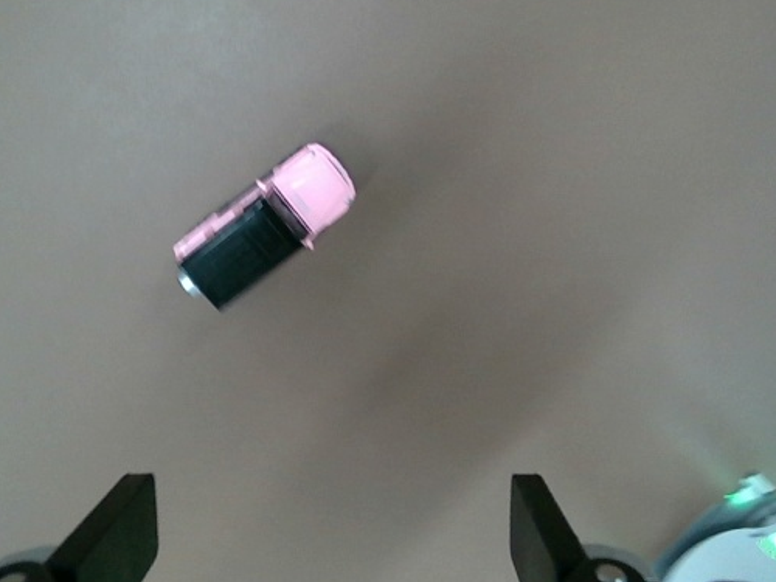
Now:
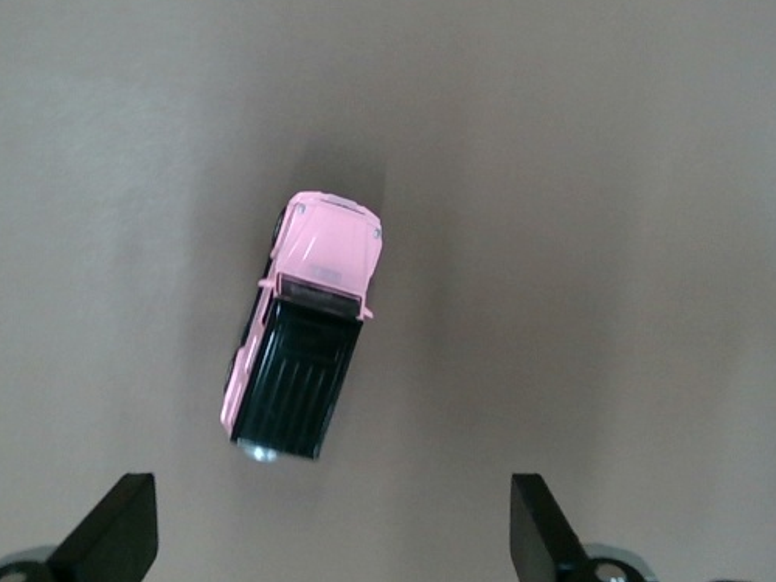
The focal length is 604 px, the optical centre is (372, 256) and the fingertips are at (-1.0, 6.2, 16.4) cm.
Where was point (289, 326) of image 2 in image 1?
[259, 219]
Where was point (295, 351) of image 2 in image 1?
[252, 237]
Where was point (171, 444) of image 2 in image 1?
[129, 247]
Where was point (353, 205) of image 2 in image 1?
[344, 174]
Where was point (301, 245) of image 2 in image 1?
[297, 177]
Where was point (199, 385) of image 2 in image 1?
[172, 220]
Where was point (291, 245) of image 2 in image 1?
[290, 173]
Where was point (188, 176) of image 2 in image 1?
[256, 87]
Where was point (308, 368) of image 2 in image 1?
[252, 252]
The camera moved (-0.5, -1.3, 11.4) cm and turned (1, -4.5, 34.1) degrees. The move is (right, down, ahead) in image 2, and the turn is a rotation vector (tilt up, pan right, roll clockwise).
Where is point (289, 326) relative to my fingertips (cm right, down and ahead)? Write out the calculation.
In image 1: (259, 219)
Lens distortion: small
Without the rotation = (259, 219) rotated by (-1, 4.5, -34.1) degrees = (307, 285)
Disparity in y = 285 - 326 = -41 px
Pixels from centre = 285 - 256 = 29 px
Depth = (focal length * move down - pixels from centre * move ahead) / disparity = (604 * (-1.3) - 29 * 11.4) / (-41) = (-785.2 - 330.6) / (-41) = -1115.8 / (-41) = 27.2 cm
Right of the camera = (x - centre x) * depth / focal length = (289 - 372) * 27.2 / 604 = -3.7 cm
Down from the camera = (y - centre y) * depth / focal length = (326 - 256) * 27.2 / 604 = 3.2 cm
Offset = (right, down, depth) - fingertips = (-3.7, 3.2, 27.2) - (-1.0, 6.2, 16.4) = (-2.7, -3.0, 10.8) cm
Would the fingertips close on that exact spot? no
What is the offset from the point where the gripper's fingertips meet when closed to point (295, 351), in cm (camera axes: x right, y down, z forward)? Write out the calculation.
In image 1: (252, 237)
Lens distortion: small
Without the rotation = (252, 237) rotated by (-1, 4.5, -34.1) degrees = (311, 303)
Disparity in y = 303 - 351 = -48 px
Pixels from centre = 303 - 256 = 47 px
Depth = (focal length * move down - pixels from centre * move ahead) / disparity = (604 * (-1.3) - 47 * 11.4) / (-48) = (-785.2 - 535.8) / (-48) = -1321 / (-48) = 27.5 cm
Right of the camera = (x - centre x) * depth / focal length = (295 - 372) * 27.5 / 604 = -3.5 cm
Down from the camera = (y - centre y) * depth / focal length = (351 - 256) * 27.5 / 604 = 4.3 cm
Offset = (right, down, depth) - fingertips = (-3.5, 4.3, 27.5) - (-1.0, 6.2, 16.4) = (-2.5, -1.9, 11.1) cm
Would the fingertips close on that exact spot? no
